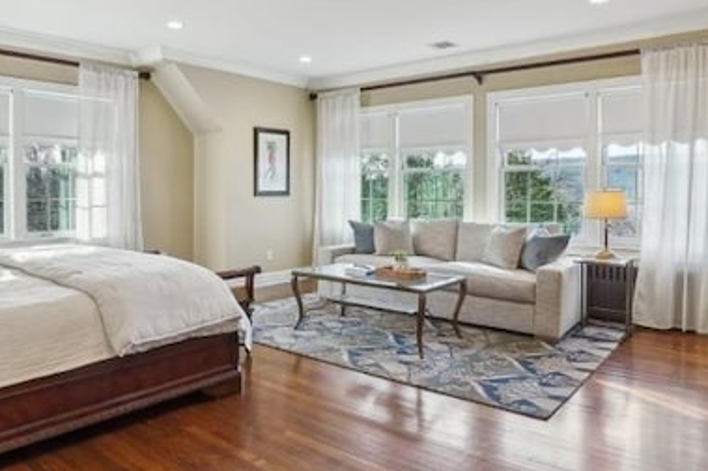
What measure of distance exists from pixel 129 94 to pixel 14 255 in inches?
99.3

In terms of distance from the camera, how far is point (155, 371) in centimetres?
308

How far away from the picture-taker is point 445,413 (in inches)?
127

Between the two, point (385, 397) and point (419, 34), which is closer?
point (385, 397)

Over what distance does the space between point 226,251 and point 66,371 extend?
380 cm

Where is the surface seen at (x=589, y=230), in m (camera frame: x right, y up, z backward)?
(2.21, 0.06, -5.67)

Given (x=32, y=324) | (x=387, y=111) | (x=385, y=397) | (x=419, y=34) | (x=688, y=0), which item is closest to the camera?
(x=32, y=324)

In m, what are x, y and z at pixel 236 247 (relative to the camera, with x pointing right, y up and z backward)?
(-1.36, -0.13, -6.55)

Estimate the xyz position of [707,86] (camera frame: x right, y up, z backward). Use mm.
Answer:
(2827, 1209, -4820)

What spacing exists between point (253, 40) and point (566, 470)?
14.5ft

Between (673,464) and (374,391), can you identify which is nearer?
(673,464)

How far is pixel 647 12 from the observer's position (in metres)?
4.70

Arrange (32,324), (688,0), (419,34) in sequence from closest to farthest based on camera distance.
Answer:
(32,324) → (688,0) → (419,34)

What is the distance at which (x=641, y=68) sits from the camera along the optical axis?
519 centimetres

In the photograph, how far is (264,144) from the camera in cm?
681

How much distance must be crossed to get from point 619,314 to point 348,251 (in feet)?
8.58

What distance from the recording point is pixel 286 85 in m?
7.09

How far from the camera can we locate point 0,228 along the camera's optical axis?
16.7 ft

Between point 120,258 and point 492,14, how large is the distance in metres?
3.43

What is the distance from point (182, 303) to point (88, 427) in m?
0.76

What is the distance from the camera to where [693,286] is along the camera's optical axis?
16.5 feet

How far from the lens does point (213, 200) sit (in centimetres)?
651

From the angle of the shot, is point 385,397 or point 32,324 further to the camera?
point 385,397
